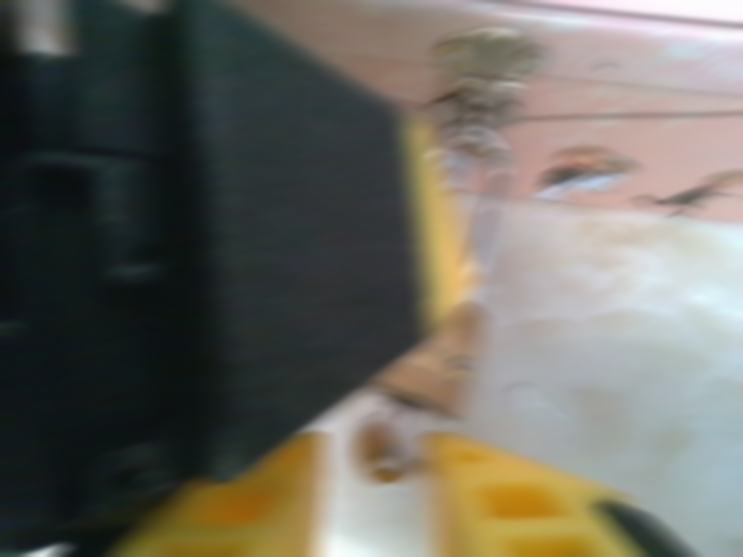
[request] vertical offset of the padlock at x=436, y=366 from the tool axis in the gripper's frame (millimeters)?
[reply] up 15 millimeters
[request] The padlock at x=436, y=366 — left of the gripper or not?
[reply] no
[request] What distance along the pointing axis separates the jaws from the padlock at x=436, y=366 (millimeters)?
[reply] 10 millimeters
